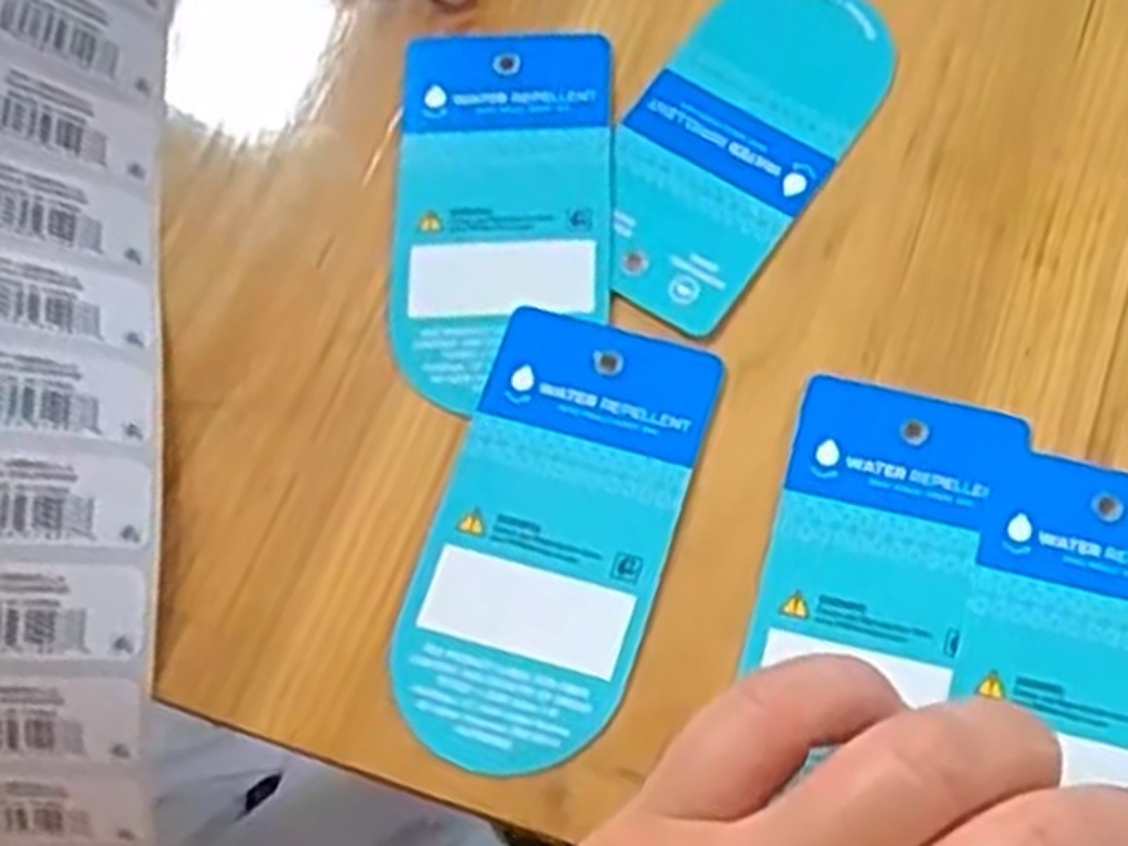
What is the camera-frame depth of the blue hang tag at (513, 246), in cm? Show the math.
Edge pixels: (472, 35), (467, 416)
True size across the view ≈ 8.3 cm
Size in the image = √((472 − 467)² + (416 − 35)²) = 381 px
Focal length ≈ 1320 px
Depth = focal length × true size ÷ size in the image = 1320 × 8.3 ÷ 381 = 28.8 cm
